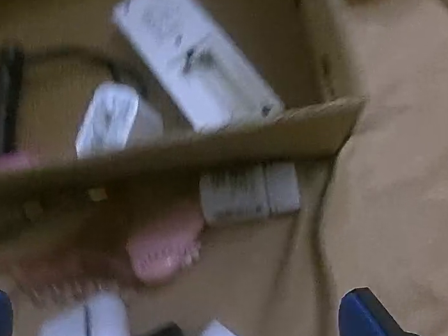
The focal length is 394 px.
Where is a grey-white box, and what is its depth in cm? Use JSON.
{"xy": [249, 191], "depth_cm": 18.6}
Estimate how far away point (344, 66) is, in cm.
12.5
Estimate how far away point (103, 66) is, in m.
0.254
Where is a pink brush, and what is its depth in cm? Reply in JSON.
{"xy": [166, 248], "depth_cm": 19.4}
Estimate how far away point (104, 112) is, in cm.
20.3
